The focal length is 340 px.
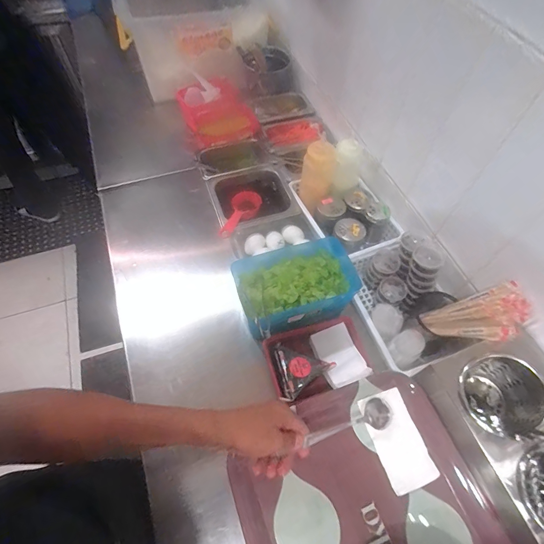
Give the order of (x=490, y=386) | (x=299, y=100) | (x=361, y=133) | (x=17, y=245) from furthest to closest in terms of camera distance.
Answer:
(x=17, y=245)
(x=299, y=100)
(x=361, y=133)
(x=490, y=386)

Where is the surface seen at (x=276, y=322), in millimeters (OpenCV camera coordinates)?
(8, 87, 593)

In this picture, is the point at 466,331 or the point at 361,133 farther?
the point at 361,133

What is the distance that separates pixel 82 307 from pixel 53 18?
52.27 inches

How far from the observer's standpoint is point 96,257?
175.1cm

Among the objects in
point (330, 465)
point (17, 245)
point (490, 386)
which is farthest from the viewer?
point (17, 245)

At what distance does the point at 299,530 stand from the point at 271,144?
0.811m

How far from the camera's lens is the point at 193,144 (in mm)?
926

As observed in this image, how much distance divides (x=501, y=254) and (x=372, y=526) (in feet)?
1.424

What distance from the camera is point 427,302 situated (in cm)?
68.2

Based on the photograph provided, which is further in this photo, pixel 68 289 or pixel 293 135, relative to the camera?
pixel 68 289

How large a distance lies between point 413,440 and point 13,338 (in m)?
1.687

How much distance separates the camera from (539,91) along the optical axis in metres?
0.407

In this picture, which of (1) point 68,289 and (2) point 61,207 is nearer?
(1) point 68,289

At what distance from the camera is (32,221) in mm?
1881

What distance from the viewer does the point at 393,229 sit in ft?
2.522

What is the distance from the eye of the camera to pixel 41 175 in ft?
6.504

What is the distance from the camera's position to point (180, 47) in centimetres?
103.4

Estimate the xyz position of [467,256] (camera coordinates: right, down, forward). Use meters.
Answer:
(0.338, -0.027, 0.591)

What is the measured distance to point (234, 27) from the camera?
3.383ft

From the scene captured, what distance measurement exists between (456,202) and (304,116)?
562mm

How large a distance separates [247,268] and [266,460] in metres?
0.333

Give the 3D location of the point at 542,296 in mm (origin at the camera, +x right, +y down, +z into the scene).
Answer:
(382, 35, 483)
